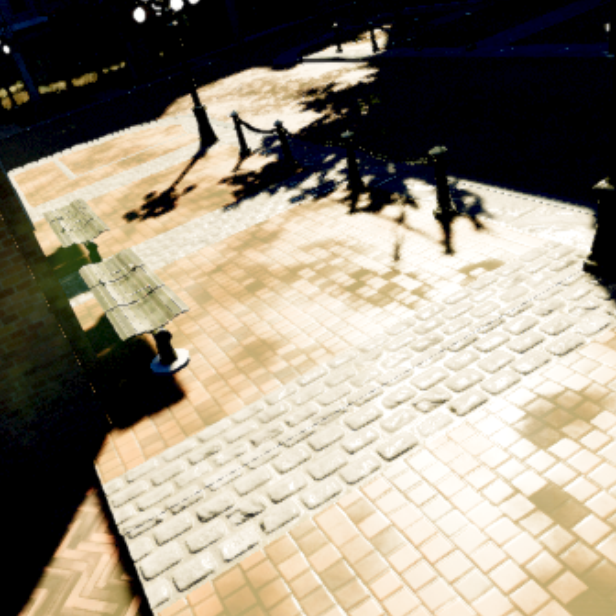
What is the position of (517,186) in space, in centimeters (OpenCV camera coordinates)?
(277, -162, 817)

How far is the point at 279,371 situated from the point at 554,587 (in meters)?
2.94

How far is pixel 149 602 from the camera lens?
12.1 feet

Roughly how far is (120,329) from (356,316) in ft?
7.89

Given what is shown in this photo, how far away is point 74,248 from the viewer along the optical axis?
991 cm

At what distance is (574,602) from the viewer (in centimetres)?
324

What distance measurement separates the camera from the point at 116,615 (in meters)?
3.82

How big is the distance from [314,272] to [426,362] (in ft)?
7.67

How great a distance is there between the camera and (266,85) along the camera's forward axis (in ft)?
63.0

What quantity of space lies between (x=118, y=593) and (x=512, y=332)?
3.81m

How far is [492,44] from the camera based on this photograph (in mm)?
15224

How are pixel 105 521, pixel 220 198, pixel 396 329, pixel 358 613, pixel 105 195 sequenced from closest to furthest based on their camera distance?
1. pixel 358 613
2. pixel 105 521
3. pixel 396 329
4. pixel 220 198
5. pixel 105 195

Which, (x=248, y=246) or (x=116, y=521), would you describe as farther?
(x=248, y=246)

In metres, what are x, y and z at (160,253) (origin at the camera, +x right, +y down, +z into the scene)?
(-2.25, -0.81, 8.71)

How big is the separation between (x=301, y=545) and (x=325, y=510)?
310 millimetres

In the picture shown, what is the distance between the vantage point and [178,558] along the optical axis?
3.94 metres

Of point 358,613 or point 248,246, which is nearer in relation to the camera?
point 358,613

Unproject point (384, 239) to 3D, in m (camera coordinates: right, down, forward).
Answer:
(0.92, -0.85, 7.46)

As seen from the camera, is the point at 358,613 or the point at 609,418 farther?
the point at 609,418

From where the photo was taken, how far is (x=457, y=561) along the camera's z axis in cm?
356

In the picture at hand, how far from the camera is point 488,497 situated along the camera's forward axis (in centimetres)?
390

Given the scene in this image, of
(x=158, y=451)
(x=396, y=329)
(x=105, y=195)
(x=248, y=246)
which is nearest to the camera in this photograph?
(x=158, y=451)

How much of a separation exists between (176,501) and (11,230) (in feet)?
8.25
